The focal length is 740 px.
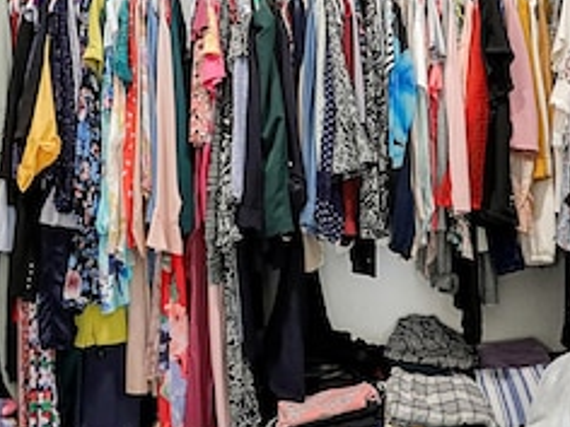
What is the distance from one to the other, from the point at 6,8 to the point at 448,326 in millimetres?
2016

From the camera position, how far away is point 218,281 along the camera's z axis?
2580 mm

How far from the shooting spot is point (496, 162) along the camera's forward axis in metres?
2.45

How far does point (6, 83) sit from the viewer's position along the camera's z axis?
7.92ft

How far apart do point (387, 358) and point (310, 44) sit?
1.16m

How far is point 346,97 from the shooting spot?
240cm

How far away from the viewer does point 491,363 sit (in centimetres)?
281

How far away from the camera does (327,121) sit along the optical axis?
7.90 feet

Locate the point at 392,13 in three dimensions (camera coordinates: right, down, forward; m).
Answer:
(0.36, -0.69, 2.47)

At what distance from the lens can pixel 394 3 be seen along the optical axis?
2500 mm

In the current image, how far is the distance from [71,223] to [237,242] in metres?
0.56

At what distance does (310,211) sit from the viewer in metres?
2.43

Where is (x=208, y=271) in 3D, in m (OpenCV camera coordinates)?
(-0.26, 0.19, 2.57)

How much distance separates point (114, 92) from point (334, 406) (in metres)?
1.27

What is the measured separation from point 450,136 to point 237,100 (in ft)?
2.34

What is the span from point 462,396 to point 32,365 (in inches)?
58.0

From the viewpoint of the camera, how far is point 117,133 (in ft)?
7.97

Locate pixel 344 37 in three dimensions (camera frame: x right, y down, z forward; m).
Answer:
(0.20, -0.60, 2.45)
